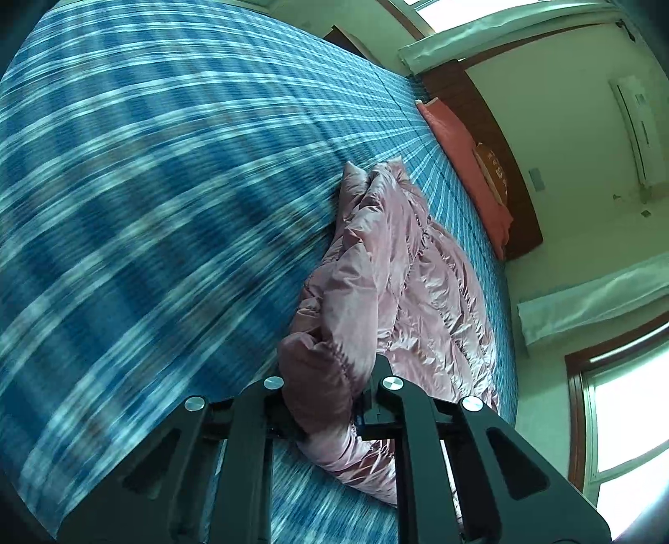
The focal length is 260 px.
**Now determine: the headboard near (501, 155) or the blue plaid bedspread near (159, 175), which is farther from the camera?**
headboard

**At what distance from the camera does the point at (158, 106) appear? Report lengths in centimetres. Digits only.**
11.5

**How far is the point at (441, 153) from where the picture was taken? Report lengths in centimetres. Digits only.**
99.7

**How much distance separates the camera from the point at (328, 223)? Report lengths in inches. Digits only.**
8.4

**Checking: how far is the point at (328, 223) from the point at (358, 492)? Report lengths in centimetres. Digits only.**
22.4

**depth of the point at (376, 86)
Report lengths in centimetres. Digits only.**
59.1

